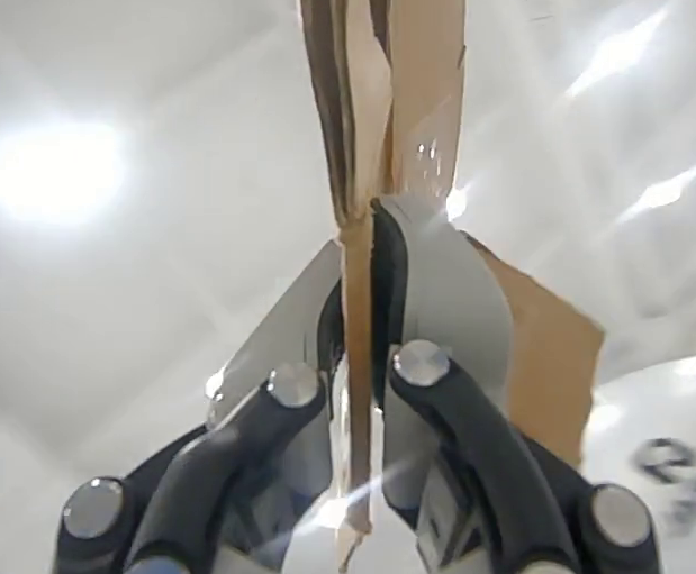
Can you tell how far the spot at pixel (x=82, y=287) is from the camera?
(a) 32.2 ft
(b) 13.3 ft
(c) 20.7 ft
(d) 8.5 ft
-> b
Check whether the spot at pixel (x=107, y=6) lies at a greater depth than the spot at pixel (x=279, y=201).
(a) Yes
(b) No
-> b
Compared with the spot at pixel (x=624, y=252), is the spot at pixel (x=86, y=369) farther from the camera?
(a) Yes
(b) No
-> b
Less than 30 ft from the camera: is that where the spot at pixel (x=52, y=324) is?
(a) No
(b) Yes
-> b
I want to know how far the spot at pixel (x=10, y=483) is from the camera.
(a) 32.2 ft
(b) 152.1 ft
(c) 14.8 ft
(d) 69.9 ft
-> c
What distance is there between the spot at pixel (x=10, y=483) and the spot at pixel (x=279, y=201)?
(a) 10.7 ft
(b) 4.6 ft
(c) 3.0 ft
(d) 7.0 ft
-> a
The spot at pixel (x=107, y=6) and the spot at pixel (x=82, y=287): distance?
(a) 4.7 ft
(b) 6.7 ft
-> b
